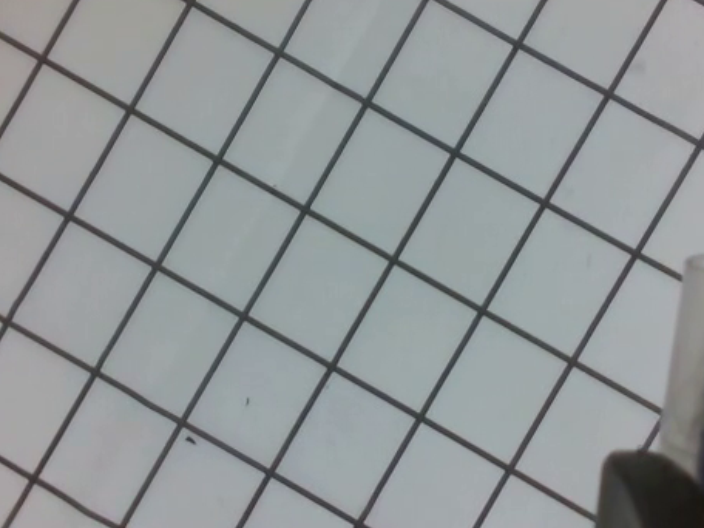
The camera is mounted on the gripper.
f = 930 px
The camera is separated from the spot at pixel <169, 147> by 35.7 cm.
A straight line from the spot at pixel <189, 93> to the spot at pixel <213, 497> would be 15.6 cm long.
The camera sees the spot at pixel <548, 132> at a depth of 35.4 cm.
